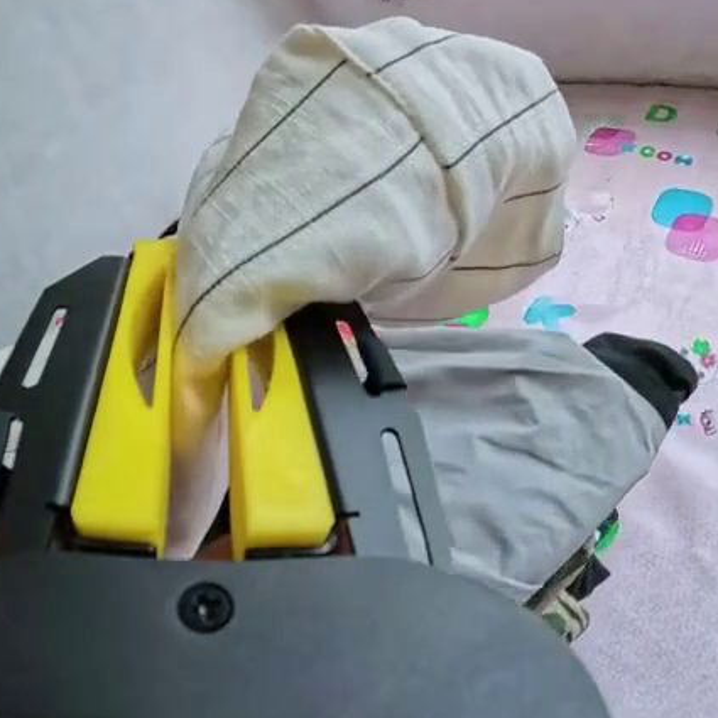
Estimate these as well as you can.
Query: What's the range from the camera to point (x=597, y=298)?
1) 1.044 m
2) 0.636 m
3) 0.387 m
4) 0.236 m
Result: 1) 1.044 m
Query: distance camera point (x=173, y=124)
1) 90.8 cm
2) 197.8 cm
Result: 2) 197.8 cm
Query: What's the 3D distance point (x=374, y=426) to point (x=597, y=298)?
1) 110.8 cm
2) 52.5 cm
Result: 1) 110.8 cm
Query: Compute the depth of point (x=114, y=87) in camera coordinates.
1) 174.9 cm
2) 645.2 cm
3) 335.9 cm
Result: 1) 174.9 cm
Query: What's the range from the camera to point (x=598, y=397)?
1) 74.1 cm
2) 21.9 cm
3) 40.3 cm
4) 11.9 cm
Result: 3) 40.3 cm
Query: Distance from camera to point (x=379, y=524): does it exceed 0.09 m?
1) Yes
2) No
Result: 2) No
